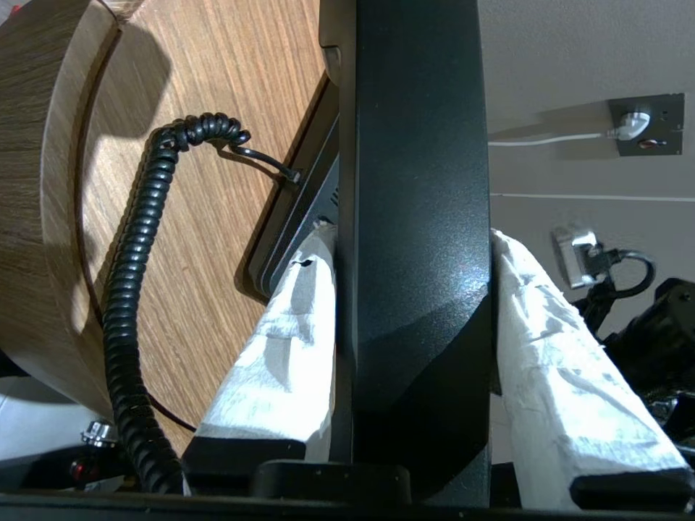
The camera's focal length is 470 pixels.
pixel (x=239, y=210) depth value ... 0.315 meters.
pixel (x=200, y=255) observed depth ... 0.295 meters.
pixel (x=57, y=169) distance from lens ... 0.233 meters.
pixel (x=570, y=213) observed depth ... 1.000 meters.
pixel (x=263, y=134) camera depth ... 0.333 meters.
farther from viewpoint pixel (x=184, y=27) vs pixel (x=43, y=407) ... Pixel (x=43, y=407).
estimated 3D distance, pixel (x=570, y=213) to pixel (x=57, y=169) ... 0.989 meters.
